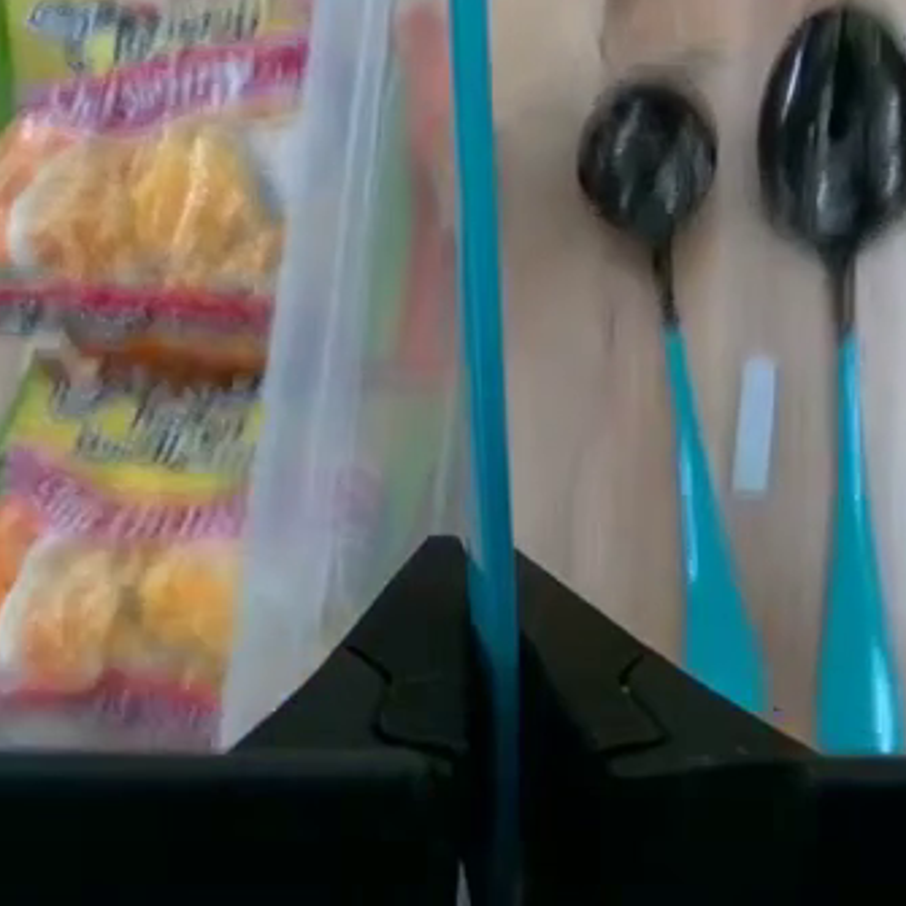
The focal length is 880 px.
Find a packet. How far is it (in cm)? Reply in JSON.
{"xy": [133, 158], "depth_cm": 22.3}
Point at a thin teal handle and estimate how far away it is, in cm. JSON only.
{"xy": [861, 718], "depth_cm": 22.4}
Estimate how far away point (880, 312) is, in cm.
24.6
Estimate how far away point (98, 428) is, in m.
0.246
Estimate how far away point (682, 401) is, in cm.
26.1
